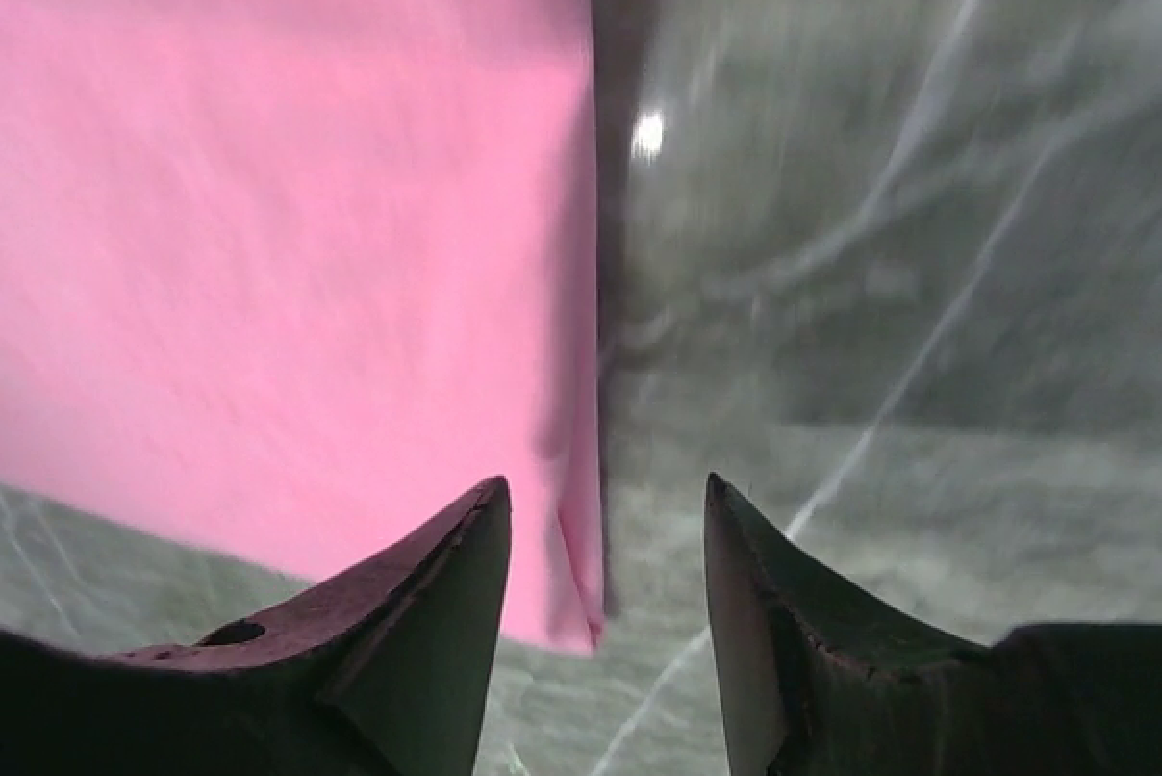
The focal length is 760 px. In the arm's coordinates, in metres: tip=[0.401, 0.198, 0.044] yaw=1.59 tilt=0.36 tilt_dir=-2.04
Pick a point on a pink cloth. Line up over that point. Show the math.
Pink cloth: at (297, 168)
Spot straight below the gripper: (648, 405)
Gap right in the image ≈ -0.066 m
Gap up in the image ≈ 0.052 m
Image right, in the arm's axes = (cos(yaw), sin(yaw)) = (cos(1.59), sin(1.59)) = (-0.019, 1.000)
Image up, in the arm's axes = (-sin(yaw), cos(yaw)) = (-1.000, -0.019)
Move = gap right × image right + gap up × image up = -0.066 × (-0.019, 1.000) + 0.052 × (-1.000, -0.019) = (-0.051, -0.067) m
New position = tip + move = (0.401, 0.198) + (-0.051, -0.067) = (0.350, 0.131) m
Distance to move = √((-0.051)² + (-0.067)²) = 0.084 m
Lined up already (within 0.02 m)? 0.084 ≥ 0.02, so no
